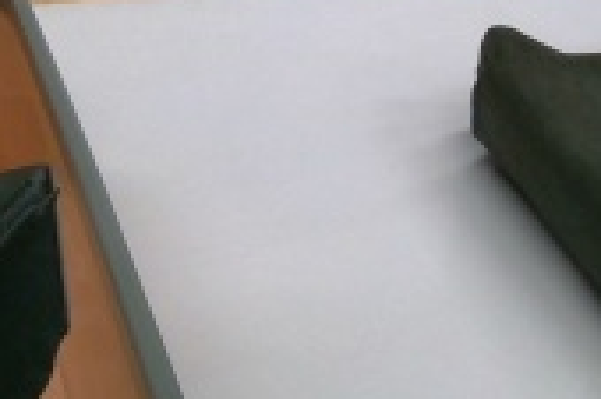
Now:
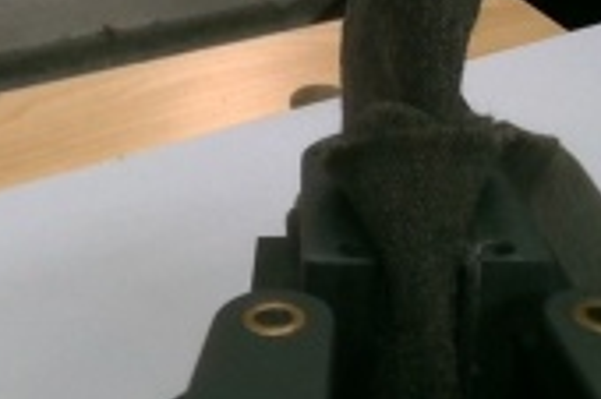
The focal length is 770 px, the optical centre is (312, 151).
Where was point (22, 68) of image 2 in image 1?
hidden
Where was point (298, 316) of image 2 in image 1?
on the gripper
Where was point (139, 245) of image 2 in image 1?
[391, 19]
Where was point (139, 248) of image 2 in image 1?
[392, 20]
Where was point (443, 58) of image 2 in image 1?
moved
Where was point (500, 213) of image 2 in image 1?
on the gripper
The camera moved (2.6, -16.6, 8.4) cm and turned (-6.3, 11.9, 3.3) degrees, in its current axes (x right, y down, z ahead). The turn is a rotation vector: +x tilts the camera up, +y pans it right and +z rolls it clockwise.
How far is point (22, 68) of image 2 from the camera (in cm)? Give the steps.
In image 1: hidden, so can't triangulate
Estimated depth ≈ 139.5 cm
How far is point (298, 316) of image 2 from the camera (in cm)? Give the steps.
In image 1: it moves with the camera, so can't triangulate
Estimated depth ≈ 7.5 cm
